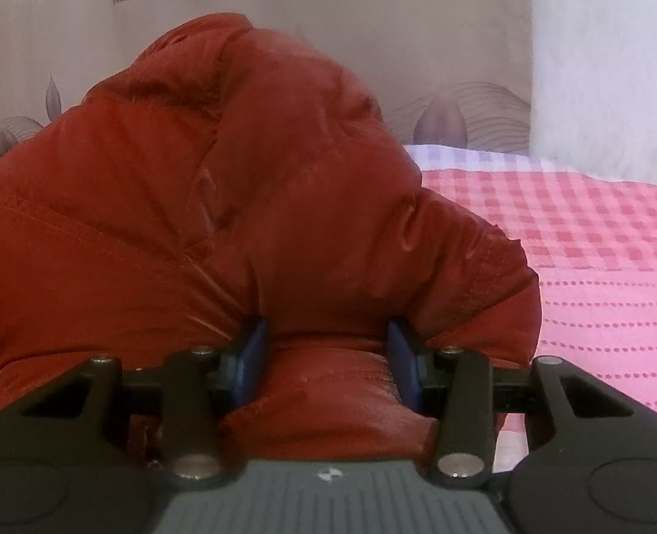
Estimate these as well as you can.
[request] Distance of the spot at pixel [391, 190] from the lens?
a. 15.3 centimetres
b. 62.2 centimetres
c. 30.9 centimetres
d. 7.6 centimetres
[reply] a
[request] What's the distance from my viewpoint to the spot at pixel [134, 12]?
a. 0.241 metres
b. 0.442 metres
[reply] b
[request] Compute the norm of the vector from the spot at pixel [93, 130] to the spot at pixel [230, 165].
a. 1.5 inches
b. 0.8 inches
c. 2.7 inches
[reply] c
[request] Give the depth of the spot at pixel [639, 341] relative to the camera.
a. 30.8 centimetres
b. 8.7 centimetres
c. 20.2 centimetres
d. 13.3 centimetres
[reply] c
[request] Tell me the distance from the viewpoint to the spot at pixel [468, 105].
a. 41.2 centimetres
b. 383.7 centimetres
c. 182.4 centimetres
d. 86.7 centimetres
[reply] a
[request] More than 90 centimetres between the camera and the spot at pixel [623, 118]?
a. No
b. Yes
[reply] a
